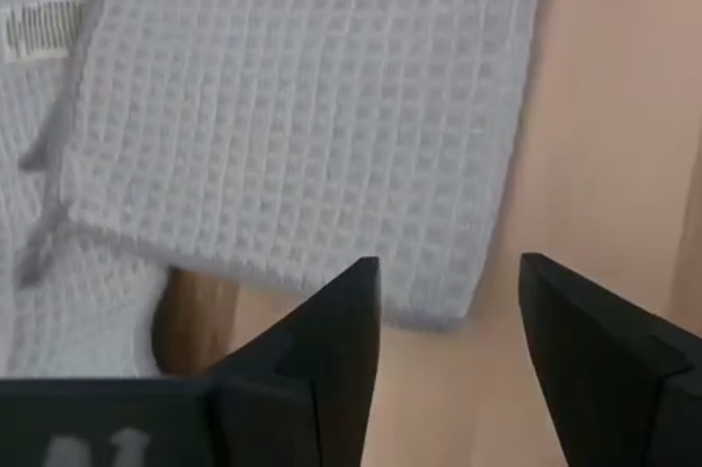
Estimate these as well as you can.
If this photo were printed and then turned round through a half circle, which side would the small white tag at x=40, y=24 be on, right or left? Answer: Right.
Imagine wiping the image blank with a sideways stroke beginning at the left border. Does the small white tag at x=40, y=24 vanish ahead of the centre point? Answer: Yes.
